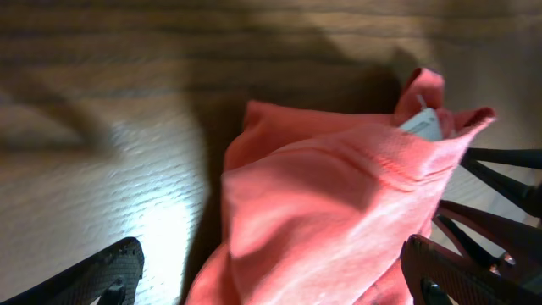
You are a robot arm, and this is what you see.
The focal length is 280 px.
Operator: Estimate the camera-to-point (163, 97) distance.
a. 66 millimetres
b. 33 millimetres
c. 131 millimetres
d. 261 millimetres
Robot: c
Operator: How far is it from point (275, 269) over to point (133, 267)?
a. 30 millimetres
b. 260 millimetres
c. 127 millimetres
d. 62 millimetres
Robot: d
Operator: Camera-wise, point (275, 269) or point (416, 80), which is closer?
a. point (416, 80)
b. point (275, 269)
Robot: b
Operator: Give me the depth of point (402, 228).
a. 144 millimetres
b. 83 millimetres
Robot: a
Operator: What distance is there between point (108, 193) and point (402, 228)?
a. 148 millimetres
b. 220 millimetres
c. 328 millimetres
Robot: a
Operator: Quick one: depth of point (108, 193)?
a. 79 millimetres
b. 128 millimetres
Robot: b
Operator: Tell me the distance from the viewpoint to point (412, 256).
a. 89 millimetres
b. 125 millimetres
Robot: a
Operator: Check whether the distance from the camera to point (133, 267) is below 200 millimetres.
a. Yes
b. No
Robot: a
